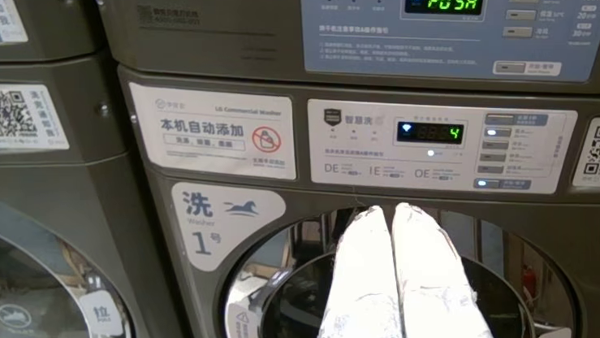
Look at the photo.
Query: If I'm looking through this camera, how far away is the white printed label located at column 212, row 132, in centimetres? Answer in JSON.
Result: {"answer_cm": 60.3}
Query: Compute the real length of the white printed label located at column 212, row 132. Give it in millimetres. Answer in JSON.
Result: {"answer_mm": 183}
